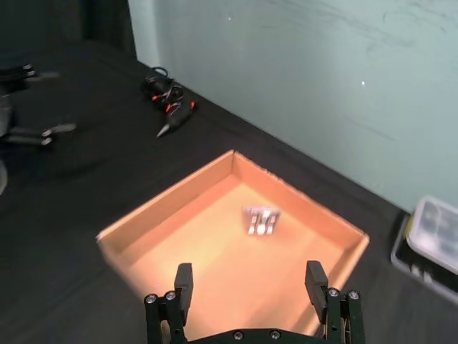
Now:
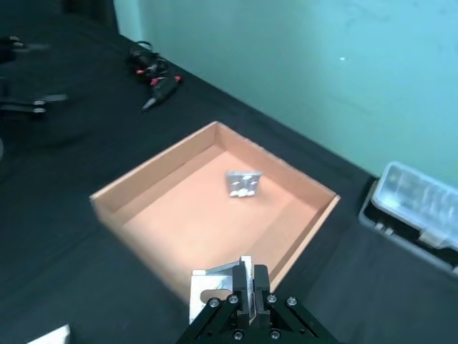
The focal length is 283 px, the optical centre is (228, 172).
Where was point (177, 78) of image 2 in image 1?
[192, 104]
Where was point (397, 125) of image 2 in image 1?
[423, 152]
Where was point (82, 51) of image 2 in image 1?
[98, 77]
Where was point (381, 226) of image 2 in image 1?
[416, 270]
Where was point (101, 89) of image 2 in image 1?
[115, 115]
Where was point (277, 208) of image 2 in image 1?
[299, 247]
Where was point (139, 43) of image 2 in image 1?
[155, 69]
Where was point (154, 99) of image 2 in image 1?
[168, 126]
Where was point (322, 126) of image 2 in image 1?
[341, 152]
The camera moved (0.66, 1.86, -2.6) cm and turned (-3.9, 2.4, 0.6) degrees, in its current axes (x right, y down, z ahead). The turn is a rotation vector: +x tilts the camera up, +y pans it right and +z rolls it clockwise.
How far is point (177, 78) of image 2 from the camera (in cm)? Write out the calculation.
Same point in image 1: (192, 104)
Lens distortion: small
Without the rotation = (192, 104) rotated by (3.9, -2.4, -0.6) degrees = (178, 83)
Shift in y = 83 − 78 = 5 px, too small to triangulate
Depth ≈ 52.3 cm
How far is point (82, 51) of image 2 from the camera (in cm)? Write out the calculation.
Same point in image 1: (98, 77)
Lens distortion: small
Without the rotation = (98, 77) rotated by (3.9, -2.4, -0.6) degrees = (79, 54)
Shift in x = 79 − 82 = -3 px, too small to triangulate
Depth ≈ 57.6 cm
